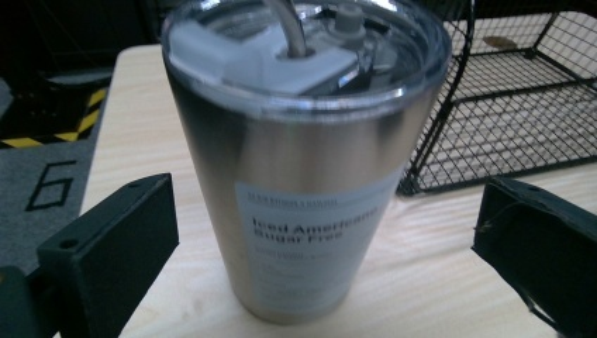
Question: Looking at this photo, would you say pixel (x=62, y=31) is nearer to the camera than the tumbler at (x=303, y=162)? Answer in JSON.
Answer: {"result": false}

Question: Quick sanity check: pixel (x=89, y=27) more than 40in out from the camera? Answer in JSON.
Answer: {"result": true}

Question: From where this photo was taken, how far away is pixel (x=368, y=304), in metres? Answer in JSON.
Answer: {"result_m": 0.20}

